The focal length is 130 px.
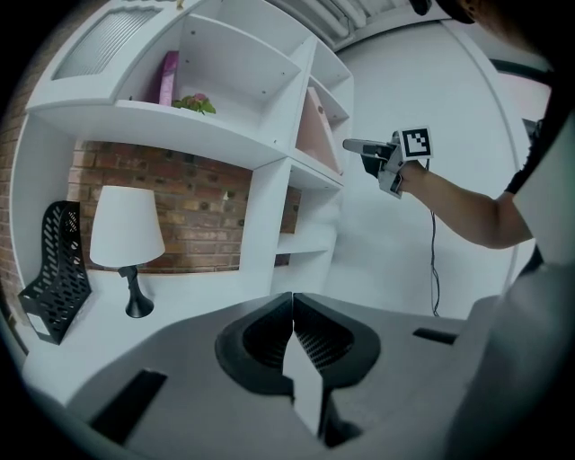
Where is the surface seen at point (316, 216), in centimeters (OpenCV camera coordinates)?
(12.0, -5.4, 58.5)

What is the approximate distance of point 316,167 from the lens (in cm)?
39.5

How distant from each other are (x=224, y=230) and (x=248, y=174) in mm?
269

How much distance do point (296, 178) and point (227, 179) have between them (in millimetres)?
289

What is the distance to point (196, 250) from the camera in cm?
48.9

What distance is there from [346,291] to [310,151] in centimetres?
67.0

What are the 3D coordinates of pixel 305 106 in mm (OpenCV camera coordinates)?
(52, -410, 362)

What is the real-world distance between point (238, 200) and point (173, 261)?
372mm

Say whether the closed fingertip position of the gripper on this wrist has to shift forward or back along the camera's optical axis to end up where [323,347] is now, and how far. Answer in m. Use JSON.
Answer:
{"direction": "back", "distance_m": 0.044}

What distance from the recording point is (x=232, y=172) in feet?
1.72

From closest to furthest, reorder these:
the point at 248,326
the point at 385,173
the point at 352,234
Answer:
the point at 248,326 < the point at 385,173 < the point at 352,234

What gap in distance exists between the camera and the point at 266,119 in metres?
0.41

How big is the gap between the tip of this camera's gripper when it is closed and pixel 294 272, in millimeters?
585

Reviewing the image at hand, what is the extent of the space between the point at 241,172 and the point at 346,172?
1.452ft

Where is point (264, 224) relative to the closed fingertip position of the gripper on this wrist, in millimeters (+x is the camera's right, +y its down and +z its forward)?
(-80, -66, 277)

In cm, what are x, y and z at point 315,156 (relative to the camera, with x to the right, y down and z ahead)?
(10.3, -28.1, 49.0)

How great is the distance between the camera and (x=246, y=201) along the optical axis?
0.59m

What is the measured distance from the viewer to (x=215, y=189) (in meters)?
0.49

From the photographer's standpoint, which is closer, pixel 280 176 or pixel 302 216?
pixel 280 176

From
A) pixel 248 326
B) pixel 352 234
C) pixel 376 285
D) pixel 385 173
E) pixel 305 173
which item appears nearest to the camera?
pixel 248 326

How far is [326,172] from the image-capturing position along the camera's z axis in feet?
1.40

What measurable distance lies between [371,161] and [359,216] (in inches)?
14.54

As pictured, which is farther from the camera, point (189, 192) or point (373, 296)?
point (373, 296)

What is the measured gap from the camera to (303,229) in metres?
0.64

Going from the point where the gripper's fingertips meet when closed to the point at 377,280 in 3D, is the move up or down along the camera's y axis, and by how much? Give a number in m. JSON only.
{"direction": "down", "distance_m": 0.179}

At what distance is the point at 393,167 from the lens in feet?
0.75

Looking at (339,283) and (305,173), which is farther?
(339,283)
